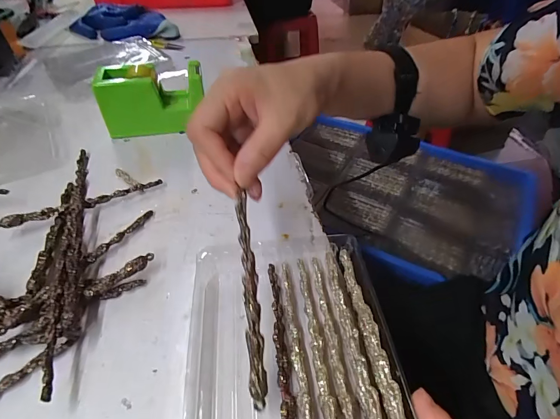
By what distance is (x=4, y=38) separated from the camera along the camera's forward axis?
0.58 meters

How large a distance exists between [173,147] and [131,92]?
0.08 meters

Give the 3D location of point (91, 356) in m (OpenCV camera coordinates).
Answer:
(-0.139, 0.109, 0.251)

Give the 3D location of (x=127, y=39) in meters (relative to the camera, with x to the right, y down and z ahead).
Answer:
(-0.290, -0.325, 0.650)

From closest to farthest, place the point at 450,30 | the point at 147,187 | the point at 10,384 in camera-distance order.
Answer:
the point at 10,384 < the point at 147,187 < the point at 450,30

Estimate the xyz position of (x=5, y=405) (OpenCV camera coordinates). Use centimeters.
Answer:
(-18.1, 13.0, 22.5)

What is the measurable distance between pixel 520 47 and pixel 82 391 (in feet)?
1.42

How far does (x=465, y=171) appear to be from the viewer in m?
0.93

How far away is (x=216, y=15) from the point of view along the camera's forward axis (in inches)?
33.78

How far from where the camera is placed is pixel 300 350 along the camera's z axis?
0.24 metres

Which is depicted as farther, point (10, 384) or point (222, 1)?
point (222, 1)

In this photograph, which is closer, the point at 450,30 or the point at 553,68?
the point at 553,68

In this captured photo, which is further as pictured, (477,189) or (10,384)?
(477,189)

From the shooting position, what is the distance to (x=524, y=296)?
0.25 meters

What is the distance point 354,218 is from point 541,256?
1.886ft

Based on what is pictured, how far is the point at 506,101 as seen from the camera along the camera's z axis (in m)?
0.33

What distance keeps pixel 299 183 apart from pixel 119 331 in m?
0.23

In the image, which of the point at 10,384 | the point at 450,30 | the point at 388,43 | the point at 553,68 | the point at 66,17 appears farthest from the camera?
the point at 388,43

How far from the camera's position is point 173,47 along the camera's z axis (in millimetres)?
676

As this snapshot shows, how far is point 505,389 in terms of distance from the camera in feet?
0.92

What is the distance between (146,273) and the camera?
29.9cm

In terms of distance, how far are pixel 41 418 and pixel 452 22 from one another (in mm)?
1942

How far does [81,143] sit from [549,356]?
0.52 metres
